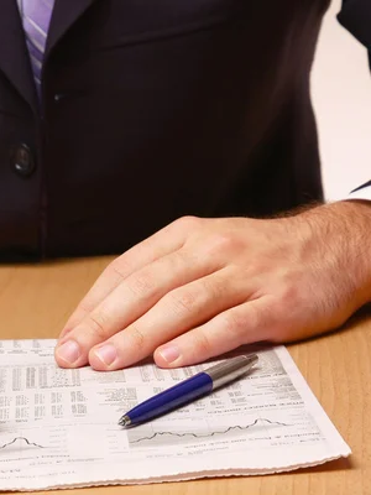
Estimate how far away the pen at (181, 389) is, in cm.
85.3
